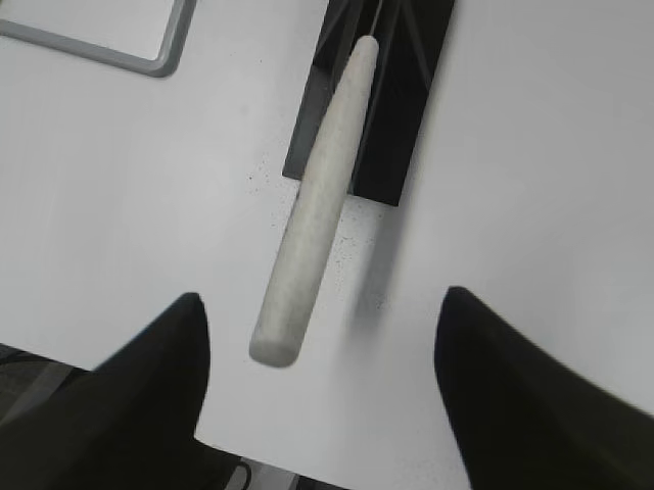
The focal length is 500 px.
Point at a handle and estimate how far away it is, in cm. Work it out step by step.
Pixel: (289, 300)
Edge pixels: (269, 365), (371, 36)
Apparent size = √((371 - 269)² + (365 - 36)²) = 344 px
True size ≈ 12.2 cm
Distance from the camera = focal length × true size / apparent size = 500 × 12.2 / 344 = 17.7 cm
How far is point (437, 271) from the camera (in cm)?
31.3
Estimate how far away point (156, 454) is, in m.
0.09
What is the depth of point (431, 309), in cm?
31.4
